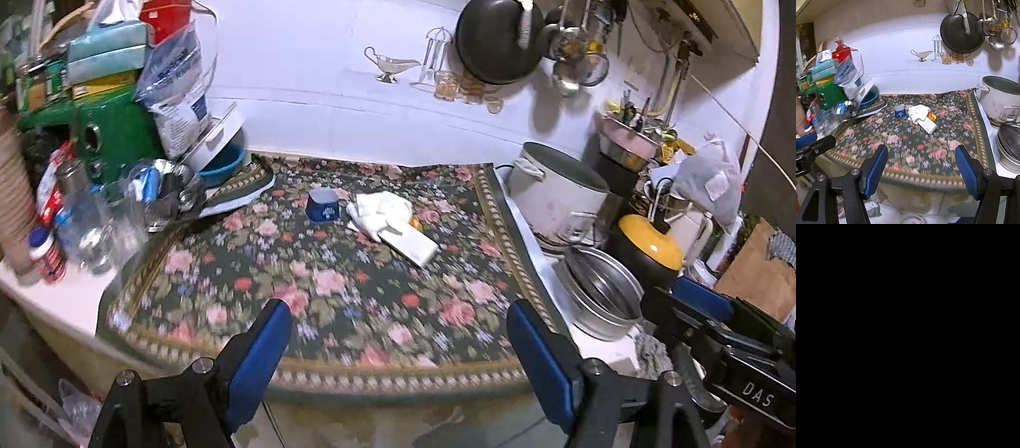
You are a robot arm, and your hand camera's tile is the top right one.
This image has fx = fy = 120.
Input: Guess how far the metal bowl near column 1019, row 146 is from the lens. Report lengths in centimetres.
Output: 31.9 centimetres
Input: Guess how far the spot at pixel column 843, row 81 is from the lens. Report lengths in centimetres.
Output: 66.5 centimetres
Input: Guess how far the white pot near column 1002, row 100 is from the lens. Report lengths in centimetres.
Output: 40.5 centimetres
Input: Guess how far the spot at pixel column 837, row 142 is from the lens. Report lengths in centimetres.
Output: 53.6 centimetres
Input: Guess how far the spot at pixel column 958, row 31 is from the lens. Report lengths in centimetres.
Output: 46.4 centimetres
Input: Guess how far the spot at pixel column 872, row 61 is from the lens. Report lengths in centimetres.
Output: 76.3 centimetres
